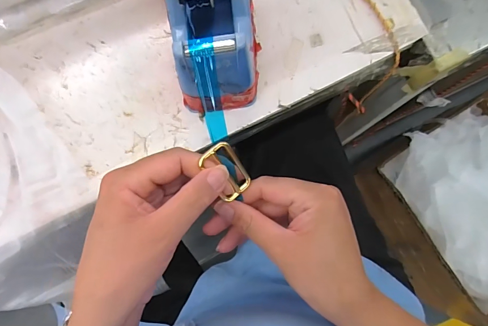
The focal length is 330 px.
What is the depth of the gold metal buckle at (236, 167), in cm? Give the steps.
Opposite edges: (207, 150), (242, 200)
True size ≈ 4.8 cm
Apparent size = √((242 - 207)² + (200 - 150)²) = 61 px
Distance = focal length · true size / apparent size = 330 · 4.8 / 61 = 26.0 cm
